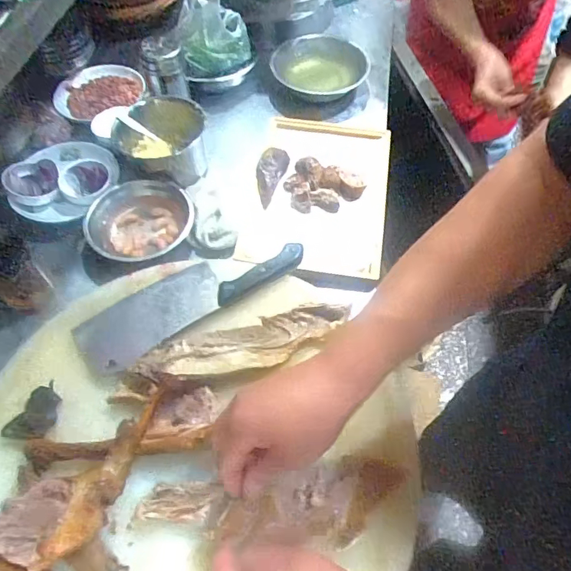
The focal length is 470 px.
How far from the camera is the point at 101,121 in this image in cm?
83.9

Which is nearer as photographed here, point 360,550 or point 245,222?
point 360,550

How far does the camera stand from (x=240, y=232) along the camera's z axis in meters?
0.74

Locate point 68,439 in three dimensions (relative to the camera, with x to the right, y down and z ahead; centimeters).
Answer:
(-22.1, 15.6, 47.6)

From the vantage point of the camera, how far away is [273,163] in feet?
2.58

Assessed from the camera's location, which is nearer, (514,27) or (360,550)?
(360,550)

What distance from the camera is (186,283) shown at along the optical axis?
578mm

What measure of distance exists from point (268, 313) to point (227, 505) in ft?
0.67

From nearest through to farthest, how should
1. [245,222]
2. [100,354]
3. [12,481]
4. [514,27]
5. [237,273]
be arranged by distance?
[12,481], [100,354], [237,273], [245,222], [514,27]

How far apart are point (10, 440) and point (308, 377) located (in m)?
0.32

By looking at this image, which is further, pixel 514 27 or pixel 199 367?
pixel 514 27

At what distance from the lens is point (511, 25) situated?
1.01 metres

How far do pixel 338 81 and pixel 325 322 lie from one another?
2.976 feet

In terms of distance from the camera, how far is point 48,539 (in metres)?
0.40

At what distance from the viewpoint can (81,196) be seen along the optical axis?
0.78 meters

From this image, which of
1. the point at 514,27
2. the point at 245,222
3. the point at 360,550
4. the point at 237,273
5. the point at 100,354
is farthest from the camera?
the point at 514,27

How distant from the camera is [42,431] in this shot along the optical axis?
0.48 meters

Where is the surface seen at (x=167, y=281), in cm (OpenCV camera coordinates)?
(-14.7, -0.5, 58.3)

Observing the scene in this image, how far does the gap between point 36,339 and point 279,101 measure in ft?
2.07

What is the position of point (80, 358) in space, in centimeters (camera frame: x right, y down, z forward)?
(-23.0, 8.2, 52.7)

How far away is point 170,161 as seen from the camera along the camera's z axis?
2.512ft

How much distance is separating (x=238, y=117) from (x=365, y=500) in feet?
2.44

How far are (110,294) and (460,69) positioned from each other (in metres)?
0.92
